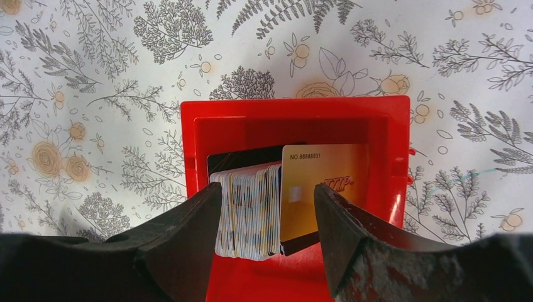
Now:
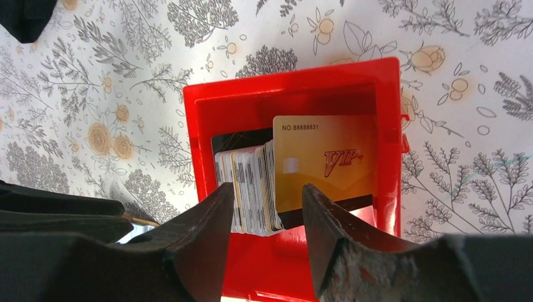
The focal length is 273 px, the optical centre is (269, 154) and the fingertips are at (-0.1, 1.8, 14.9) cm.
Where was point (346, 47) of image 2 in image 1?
[321, 72]
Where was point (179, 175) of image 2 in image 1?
[146, 198]
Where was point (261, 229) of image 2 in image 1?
[256, 254]
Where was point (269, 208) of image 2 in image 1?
[268, 233]
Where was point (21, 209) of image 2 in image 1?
out of view
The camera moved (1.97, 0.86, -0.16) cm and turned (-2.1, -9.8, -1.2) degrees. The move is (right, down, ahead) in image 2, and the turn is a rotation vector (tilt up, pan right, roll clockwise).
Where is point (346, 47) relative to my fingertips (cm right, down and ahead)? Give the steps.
Same point in image 1: (321, 72)
Lens distortion: small
With the camera's turn undone = (321, 72) rotated by (2.1, 9.8, 1.2) degrees = (374, 58)
Disparity in x = 374 - 346 = 28 px
Pixels from centre = 374 - 269 = 105 px
Depth = (focal length * move right - pixels from centre * move ahead) / disparity = (273 * 1.97 - 105 * (-0.16)) / 28 = (537.81 - (-16.8)) / 28 = 554.61 / 28 = 19.8 cm
Right of the camera = (x - centre x) * depth / focal length = (346 - 269) * 19.8 / 273 = 5.6 cm
Down from the camera = (y - centre y) * depth / focal length = (47 - 154) * 19.8 / 273 = -7.8 cm
From the fingertips = (right, down, depth) - fingertips = (5.6, -7.8, 19.8) - (-0.1, 1.8, 14.9) = (5.7, -9.6, 4.9) cm
Would the fingertips close on that exact spot? no
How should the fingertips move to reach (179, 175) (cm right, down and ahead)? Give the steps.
Same point in image 1: (146, 198)
Lens distortion: small
With the camera's turn undone = (146, 198) rotated by (2.1, 9.8, 1.2) degrees = (198, 184)
Disparity in x = 198 - 179 = 19 px
Pixels from centre = 198 - 269 = -71 px
Depth = (focal length * move right - pixels from centre * move ahead) / disparity = (273 * 1.97 - (-71) * (-0.16)) / 19 = (537.81 - 11.36) / 19 = 526.45 / 19 = 27.7 cm
Right of the camera = (x - centre x) * depth / focal length = (179 - 269) * 27.7 / 273 = -9.1 cm
Down from the camera = (y - centre y) * depth / focal length = (175 - 154) * 27.7 / 273 = 2.1 cm
From the fingertips = (right, down, depth) - fingertips = (-9.1, 2.1, 27.7) - (-0.1, 1.8, 14.9) = (-9.0, 0.3, 12.8) cm
Would the fingertips close on that exact spot? no
